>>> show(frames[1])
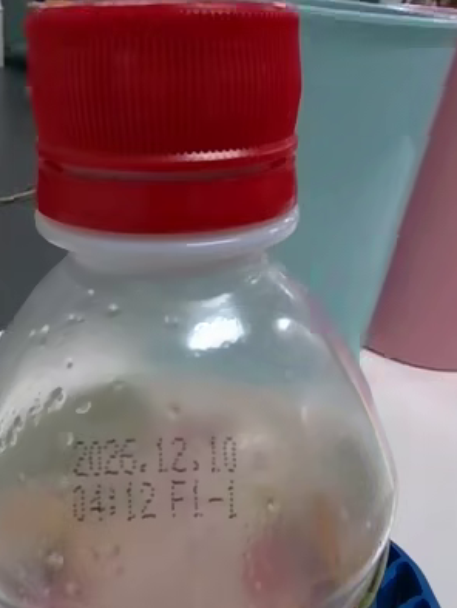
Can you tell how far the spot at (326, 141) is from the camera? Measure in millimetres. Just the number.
278
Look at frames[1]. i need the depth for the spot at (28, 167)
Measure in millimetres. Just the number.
3460
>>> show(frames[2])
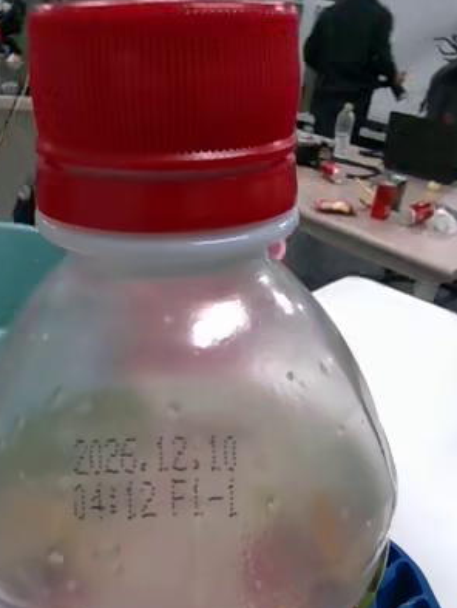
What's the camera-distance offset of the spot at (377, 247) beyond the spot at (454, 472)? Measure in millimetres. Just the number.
980
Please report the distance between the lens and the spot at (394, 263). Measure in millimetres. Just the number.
1566
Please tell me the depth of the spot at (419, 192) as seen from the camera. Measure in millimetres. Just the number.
2150
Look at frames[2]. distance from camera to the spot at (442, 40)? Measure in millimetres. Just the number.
5821
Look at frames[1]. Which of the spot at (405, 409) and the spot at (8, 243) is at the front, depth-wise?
spot at (405, 409)
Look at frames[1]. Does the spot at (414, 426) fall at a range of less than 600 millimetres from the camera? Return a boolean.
true
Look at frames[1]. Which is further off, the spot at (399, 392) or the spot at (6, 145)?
spot at (6, 145)
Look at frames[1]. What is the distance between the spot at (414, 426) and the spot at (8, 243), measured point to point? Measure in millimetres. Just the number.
2404
